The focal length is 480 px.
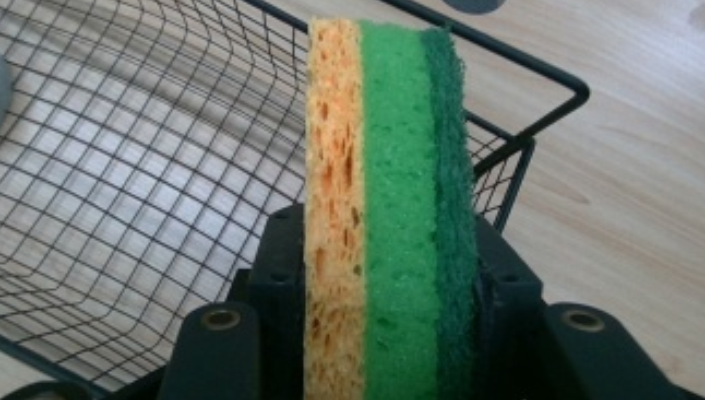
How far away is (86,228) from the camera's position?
22.1 cm

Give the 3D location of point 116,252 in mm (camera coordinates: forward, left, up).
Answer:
(220, 112, -25)

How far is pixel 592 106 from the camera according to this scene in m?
0.281

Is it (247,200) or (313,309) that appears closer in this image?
(313,309)

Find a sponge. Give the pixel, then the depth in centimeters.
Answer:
[389,221], 7.4 centimeters

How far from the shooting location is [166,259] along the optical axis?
0.223m

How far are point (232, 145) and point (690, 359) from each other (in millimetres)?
262

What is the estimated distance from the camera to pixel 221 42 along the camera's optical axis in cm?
25.8

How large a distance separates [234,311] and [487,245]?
4.7 centimetres

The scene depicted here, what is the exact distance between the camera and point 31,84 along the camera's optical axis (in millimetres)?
236

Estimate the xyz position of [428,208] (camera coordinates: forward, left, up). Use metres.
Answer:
(0.075, -0.012, -0.001)

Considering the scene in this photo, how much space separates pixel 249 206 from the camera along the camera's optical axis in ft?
0.774

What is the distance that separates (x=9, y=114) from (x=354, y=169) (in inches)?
9.25

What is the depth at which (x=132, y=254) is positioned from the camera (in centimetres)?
22.1

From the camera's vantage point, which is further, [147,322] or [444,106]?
[147,322]

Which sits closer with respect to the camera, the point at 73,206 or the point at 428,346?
the point at 428,346

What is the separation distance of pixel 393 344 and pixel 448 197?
2.4cm

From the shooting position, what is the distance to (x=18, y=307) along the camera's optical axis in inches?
8.21
